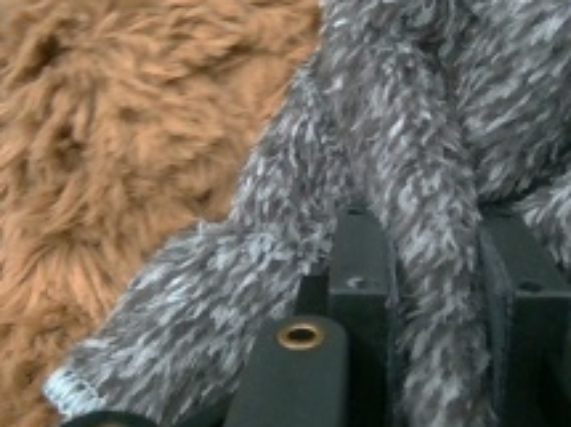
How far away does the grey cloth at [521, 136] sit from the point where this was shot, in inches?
3.7 inches.
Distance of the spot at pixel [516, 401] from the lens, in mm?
73 millimeters.
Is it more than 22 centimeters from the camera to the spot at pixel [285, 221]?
No.
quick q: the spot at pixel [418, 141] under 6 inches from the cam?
Yes.
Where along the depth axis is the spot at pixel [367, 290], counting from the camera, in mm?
74 millimeters.
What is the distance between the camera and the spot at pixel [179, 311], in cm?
9.1 centimeters.
